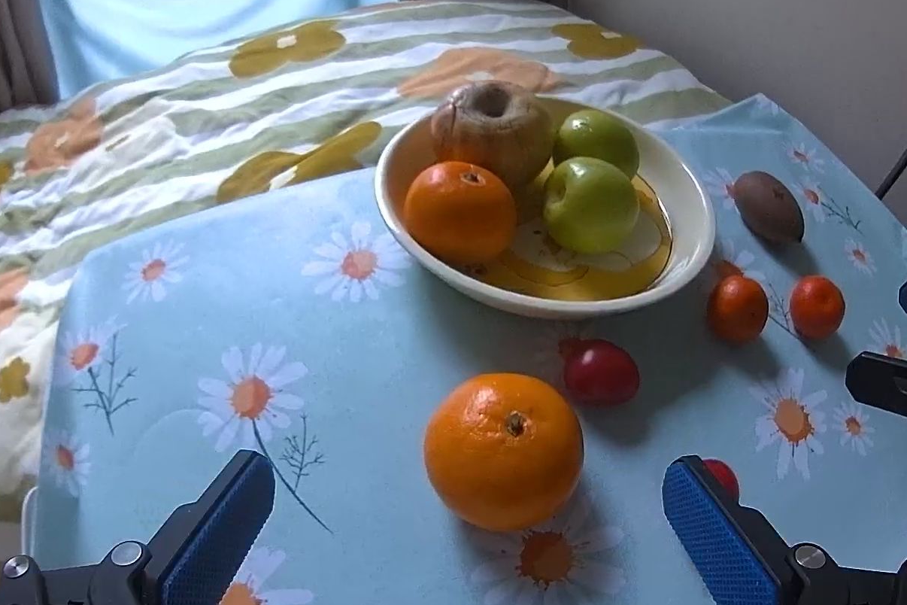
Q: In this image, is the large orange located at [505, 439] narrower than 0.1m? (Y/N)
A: Y
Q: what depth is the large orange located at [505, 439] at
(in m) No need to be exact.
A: 0.15m
